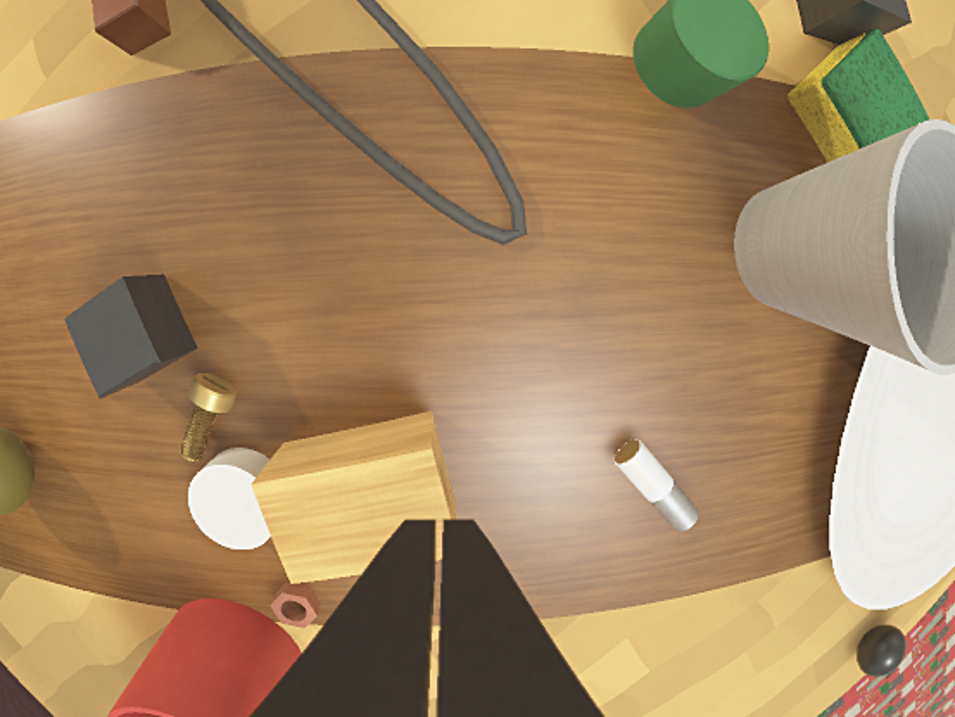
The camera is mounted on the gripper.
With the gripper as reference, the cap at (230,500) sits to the left.
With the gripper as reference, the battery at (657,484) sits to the right.
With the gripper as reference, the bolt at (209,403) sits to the left.
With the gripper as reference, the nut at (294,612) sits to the left.
